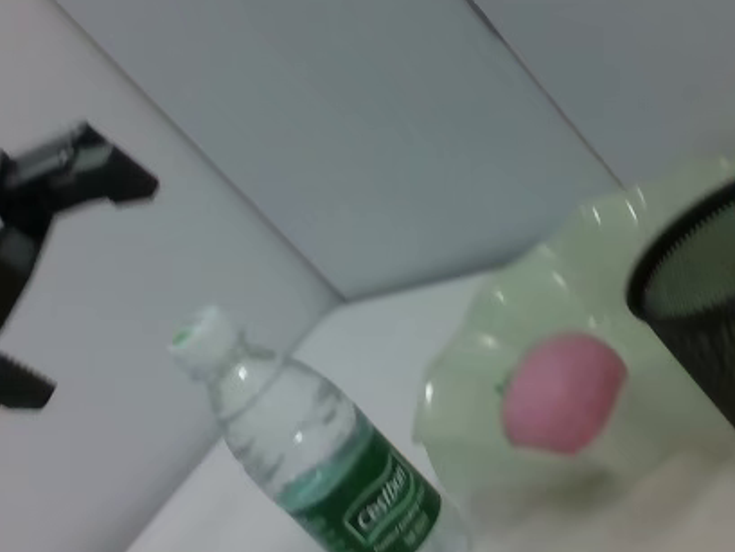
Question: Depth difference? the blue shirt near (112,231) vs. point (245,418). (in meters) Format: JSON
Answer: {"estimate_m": null}

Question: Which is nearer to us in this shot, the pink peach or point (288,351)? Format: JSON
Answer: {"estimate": "pink peach"}

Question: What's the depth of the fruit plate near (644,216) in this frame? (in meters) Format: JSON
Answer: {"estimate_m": 0.589}

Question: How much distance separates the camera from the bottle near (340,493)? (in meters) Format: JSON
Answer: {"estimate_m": 0.506}

